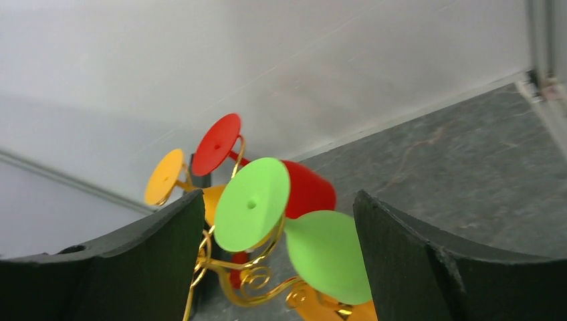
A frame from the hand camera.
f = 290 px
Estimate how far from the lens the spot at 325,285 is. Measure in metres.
I'd say 0.255 m.
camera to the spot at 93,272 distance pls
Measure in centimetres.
The depth is 6.0 cm.
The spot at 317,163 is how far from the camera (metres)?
Maybe 0.673 m.
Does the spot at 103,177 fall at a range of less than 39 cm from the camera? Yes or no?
no
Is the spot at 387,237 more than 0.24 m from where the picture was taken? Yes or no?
no
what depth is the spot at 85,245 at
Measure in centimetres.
About 7.8 cm from the camera.
